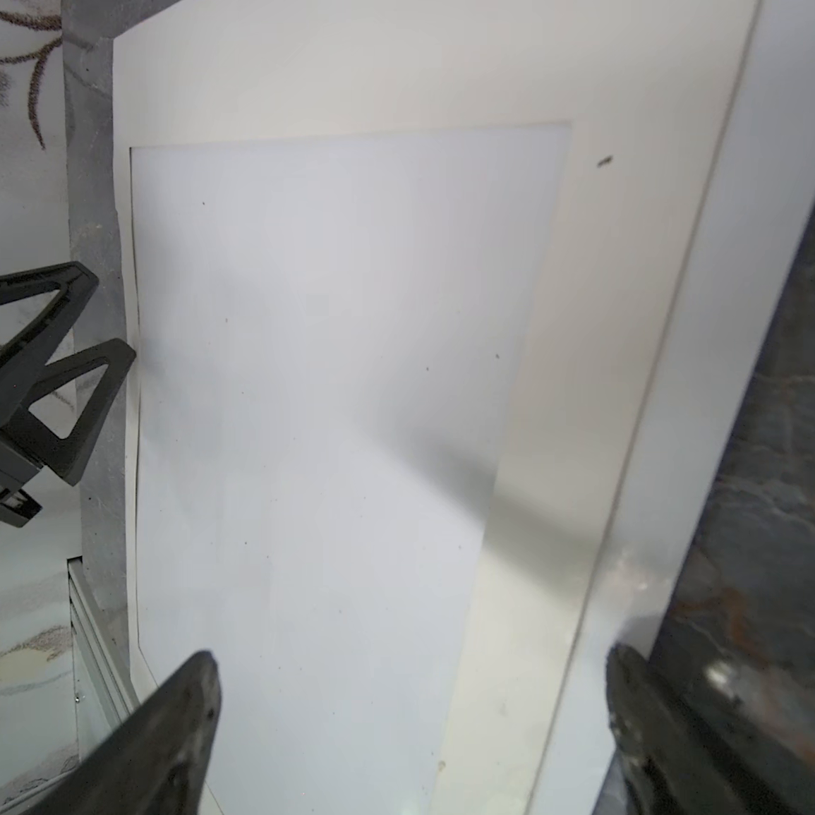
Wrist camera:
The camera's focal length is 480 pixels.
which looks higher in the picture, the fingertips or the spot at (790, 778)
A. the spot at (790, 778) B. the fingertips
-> B
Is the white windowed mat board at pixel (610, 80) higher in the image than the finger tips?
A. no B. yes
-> B
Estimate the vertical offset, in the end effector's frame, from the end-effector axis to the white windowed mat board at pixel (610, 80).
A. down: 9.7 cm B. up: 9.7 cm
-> B
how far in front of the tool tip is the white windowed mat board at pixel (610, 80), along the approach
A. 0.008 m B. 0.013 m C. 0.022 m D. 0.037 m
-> D
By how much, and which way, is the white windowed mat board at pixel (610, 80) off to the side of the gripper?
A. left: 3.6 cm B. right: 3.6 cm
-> B
